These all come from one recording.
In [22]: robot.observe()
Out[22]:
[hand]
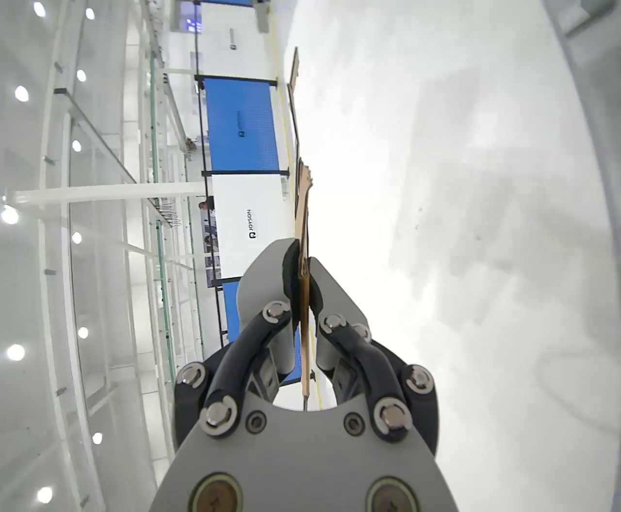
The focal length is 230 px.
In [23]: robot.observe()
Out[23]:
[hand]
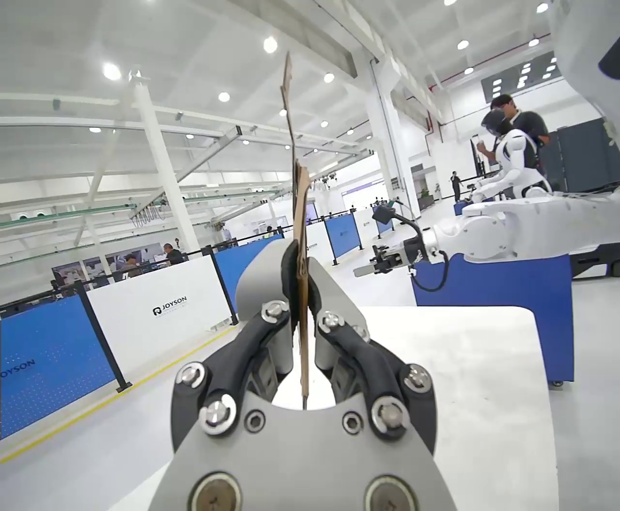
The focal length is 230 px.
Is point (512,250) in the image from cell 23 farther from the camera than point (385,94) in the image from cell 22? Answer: Yes.
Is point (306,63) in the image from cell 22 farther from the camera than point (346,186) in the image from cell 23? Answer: No.
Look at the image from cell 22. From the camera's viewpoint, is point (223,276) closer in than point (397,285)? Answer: No.
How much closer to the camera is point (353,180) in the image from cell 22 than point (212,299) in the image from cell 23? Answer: 2.647 m.
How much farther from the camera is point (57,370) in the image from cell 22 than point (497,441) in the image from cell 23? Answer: 2.737 m.
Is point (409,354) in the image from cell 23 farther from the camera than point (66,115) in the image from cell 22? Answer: No.
